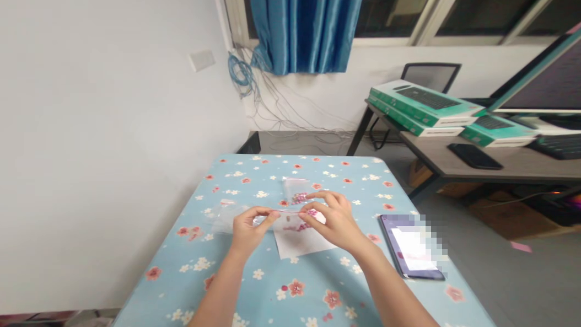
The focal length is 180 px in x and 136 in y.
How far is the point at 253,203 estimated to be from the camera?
0.46m

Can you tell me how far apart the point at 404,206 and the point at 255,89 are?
5.709 feet

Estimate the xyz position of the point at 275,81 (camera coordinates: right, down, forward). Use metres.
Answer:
(-0.144, -1.021, 1.730)

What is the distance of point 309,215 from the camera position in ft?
0.98

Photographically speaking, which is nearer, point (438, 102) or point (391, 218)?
point (391, 218)

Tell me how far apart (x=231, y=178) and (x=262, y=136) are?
154.5 centimetres

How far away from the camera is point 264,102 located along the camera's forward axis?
6.245ft

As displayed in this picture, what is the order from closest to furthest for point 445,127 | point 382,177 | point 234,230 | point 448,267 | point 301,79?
1. point 234,230
2. point 448,267
3. point 382,177
4. point 445,127
5. point 301,79

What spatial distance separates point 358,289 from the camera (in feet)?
0.98

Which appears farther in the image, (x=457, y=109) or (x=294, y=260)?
(x=457, y=109)

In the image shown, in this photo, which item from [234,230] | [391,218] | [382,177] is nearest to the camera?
[234,230]

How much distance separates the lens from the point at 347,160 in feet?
2.10

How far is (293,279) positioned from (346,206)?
20.8 centimetres

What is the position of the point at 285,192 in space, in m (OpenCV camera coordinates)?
(-0.013, 0.108, 0.488)

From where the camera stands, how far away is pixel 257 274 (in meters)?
0.31

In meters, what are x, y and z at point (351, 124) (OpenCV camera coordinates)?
(0.731, -0.619, 2.224)

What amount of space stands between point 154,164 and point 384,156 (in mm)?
1818

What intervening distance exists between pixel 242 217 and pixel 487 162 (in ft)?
2.27

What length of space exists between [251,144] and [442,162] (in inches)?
47.17

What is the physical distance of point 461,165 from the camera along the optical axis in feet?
1.69

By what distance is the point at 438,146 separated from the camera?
60.8 cm

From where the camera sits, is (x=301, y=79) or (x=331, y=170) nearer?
(x=331, y=170)

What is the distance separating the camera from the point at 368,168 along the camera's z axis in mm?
598
